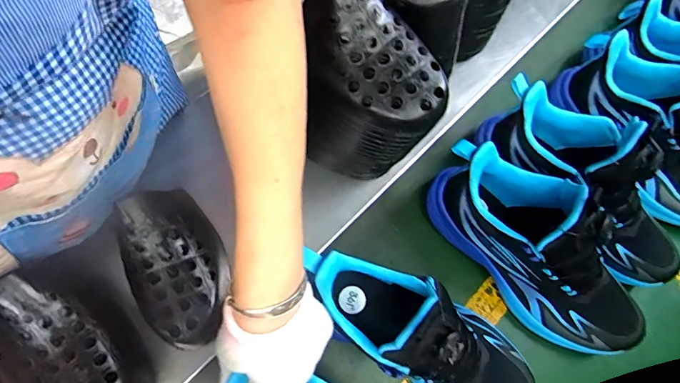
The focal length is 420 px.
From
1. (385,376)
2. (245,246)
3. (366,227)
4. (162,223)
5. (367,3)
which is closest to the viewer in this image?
(245,246)

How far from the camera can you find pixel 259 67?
0.25 metres

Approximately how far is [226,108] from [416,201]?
294 millimetres

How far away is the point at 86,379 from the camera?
318 millimetres

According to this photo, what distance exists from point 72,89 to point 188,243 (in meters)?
0.19

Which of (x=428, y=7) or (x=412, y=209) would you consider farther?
(x=412, y=209)

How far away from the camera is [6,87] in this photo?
0.20 meters

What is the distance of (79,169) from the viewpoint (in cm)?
29.5

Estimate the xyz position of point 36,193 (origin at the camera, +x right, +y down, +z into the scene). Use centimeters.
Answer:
(-19.2, 0.1, 26.3)

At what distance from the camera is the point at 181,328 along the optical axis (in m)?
0.37

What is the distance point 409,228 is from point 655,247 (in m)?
0.26

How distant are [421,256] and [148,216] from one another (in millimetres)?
295

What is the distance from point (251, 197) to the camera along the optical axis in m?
0.27

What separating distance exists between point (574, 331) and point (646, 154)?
0.19 metres

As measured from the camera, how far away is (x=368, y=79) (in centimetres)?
33.9

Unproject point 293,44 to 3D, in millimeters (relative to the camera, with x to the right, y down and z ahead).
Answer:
(-29, -90, 256)

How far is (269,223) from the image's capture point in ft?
0.89

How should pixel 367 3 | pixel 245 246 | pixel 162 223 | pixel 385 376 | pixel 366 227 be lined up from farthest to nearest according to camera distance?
1. pixel 366 227
2. pixel 385 376
3. pixel 162 223
4. pixel 367 3
5. pixel 245 246

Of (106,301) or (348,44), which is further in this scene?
(106,301)

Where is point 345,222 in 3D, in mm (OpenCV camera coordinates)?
(6, 35, 471)

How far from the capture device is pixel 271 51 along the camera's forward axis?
24.5cm
